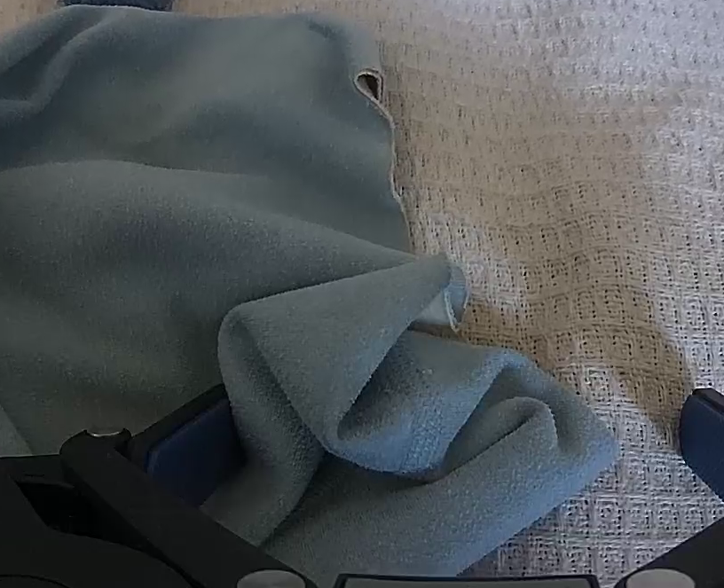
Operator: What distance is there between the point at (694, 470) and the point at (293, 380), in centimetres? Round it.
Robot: 8 cm.
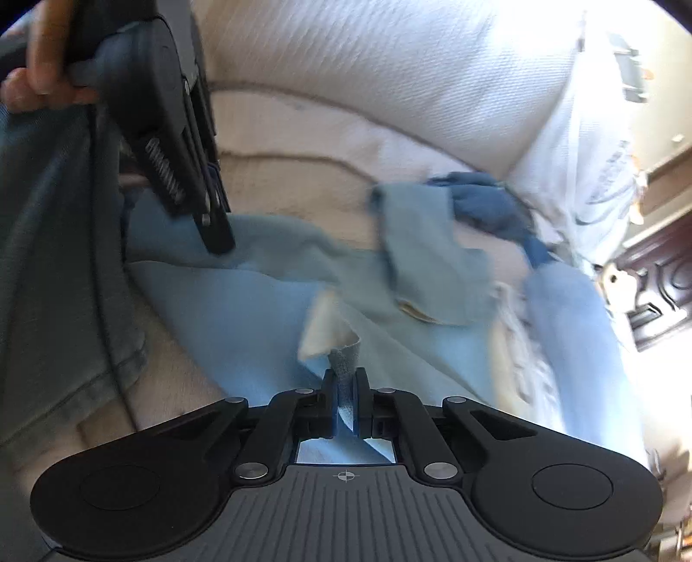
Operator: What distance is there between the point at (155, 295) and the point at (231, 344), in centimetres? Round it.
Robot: 6 cm.
